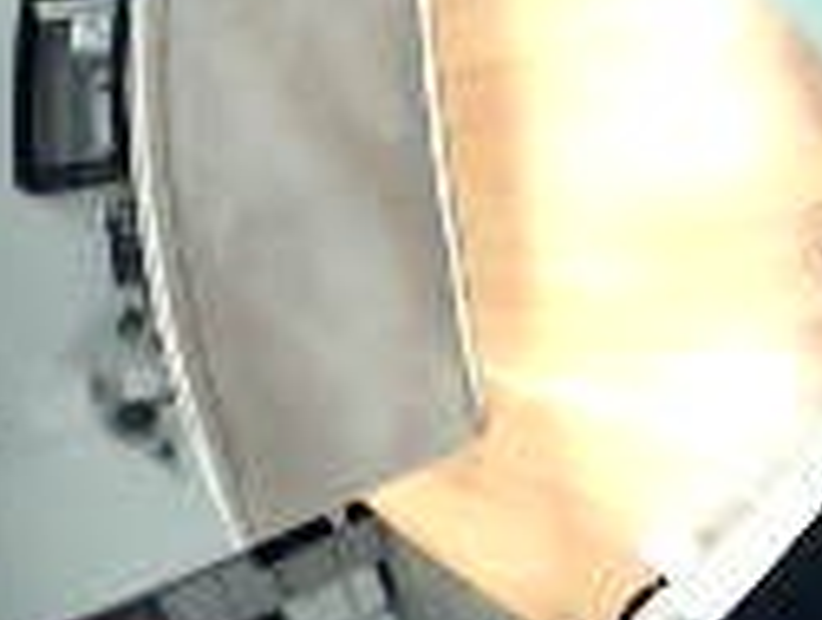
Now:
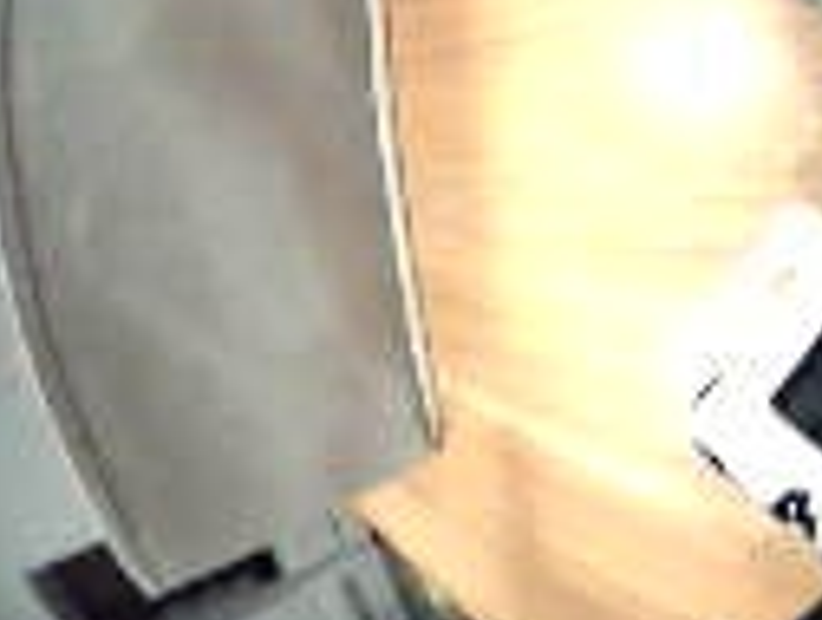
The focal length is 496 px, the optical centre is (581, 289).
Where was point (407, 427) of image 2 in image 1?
[459, 410]
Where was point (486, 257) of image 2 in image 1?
[523, 260]
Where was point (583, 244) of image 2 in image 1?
[594, 237]
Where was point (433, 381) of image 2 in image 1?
[480, 371]
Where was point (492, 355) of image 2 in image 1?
[528, 336]
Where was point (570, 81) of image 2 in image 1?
[580, 129]
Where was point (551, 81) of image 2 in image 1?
[567, 130]
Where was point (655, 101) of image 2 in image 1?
[635, 136]
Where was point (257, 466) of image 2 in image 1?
[340, 431]
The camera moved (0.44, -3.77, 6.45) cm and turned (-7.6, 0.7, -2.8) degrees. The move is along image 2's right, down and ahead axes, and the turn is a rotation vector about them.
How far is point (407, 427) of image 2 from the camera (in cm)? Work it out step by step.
Same point in image 1: (459, 410)
Lens distortion: small
Without the rotation = (459, 410) rotated by (7.6, -0.7, 2.8) degrees = (451, 336)
Shift in y = 336 - 427 = -91 px
Pixels from centre = 336 - 289 = 47 px
Depth = (focal length * move down - pixels from centre * move ahead) / shift = (496 * (-3.77) - 47 * 6.45) / (-91) = (-1869.92 - 303.15) / (-91) = -2173.07 / (-91) = 23.9 cm
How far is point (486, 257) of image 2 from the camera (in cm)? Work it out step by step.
Same point in image 1: (523, 260)
Lens distortion: small
Without the rotation = (523, 260) rotated by (7.6, -0.7, 2.8) degrees = (519, 190)
Shift in y = 190 - 257 = -67 px
Pixels from centre = 190 - 289 = -99 px
Depth = (focal length * move down - pixels from centre * move ahead) / shift = (496 * (-3.77) - (-99) * 6.45) / (-67) = (-1869.92 - (-638.55)) / (-67) = -1231.37 / (-67) = 18.4 cm
